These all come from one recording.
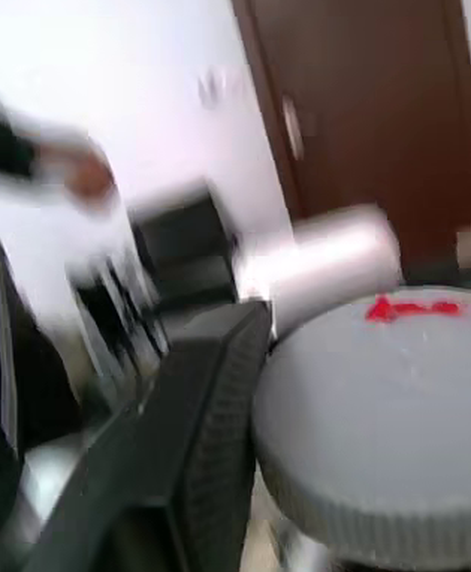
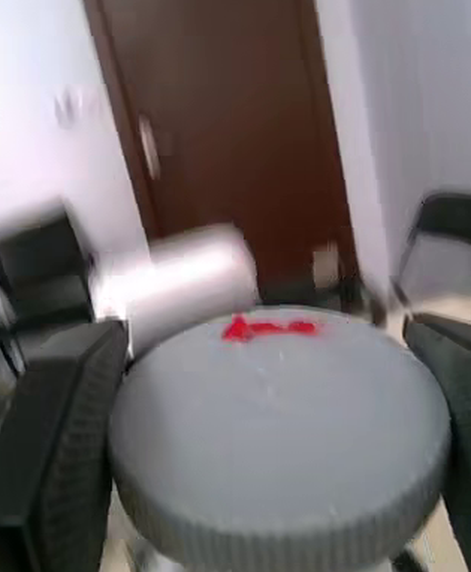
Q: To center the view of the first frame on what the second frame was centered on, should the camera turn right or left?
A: right
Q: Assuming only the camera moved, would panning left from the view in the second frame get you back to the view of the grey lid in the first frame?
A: yes
